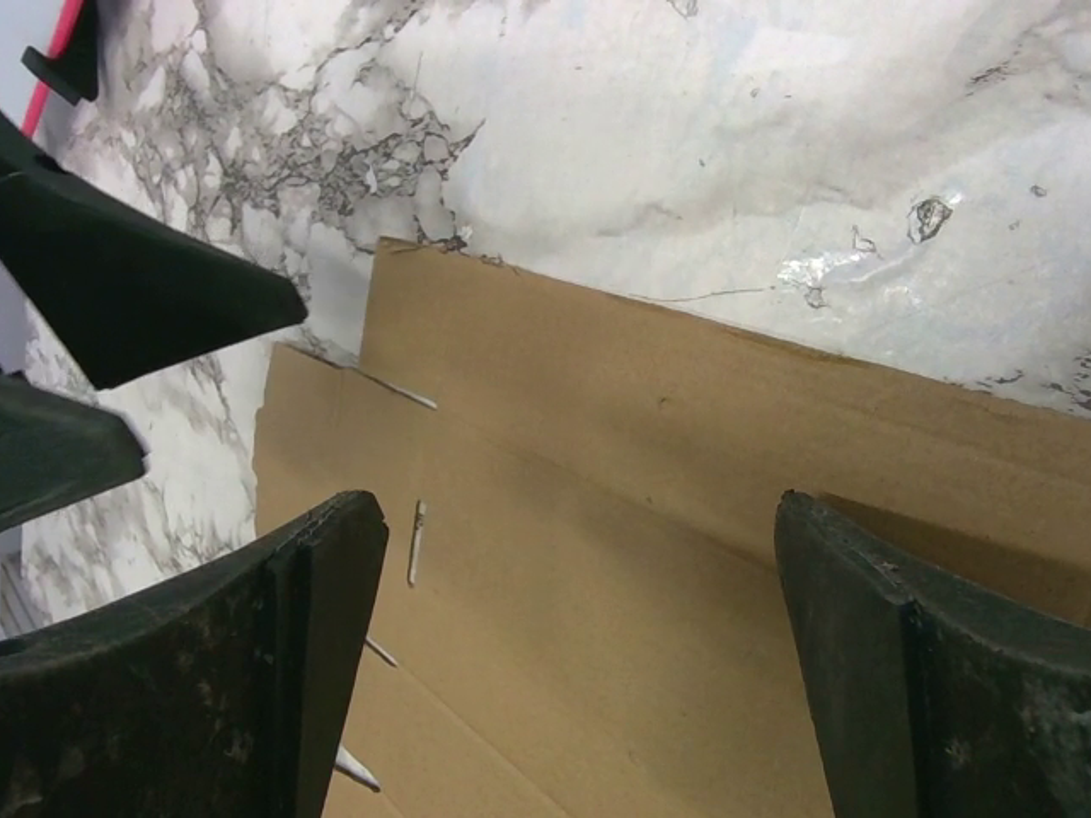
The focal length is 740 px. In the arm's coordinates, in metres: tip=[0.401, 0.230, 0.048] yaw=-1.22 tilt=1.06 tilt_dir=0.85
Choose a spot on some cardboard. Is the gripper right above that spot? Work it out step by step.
Cardboard: pixel (590, 697)
Going straight down, the gripper lands at: (671, 493)
Offset right in the image ≈ -0.028 m
Offset up in the image ≈ -0.055 m
Image right, in the arm's axes = (cos(yaw), sin(yaw)) = (cos(-1.22), sin(-1.22)) = (0.344, -0.939)
Image up, in the arm's axes = (-sin(yaw), cos(yaw)) = (0.939, 0.344)
Move = offset right × image right + offset up × image up = -0.028 × (0.344, -0.939) + (-0.055) × (0.939, 0.344) = (-0.061, 0.007) m
New position = tip + move = (0.401, 0.230) + (-0.061, 0.007) = (0.340, 0.237) m
Length of the move = √((-0.061)² + 0.007²) = 0.061 m
Lined up (within 0.02 m)? 0.061 ≥ 0.02, so no
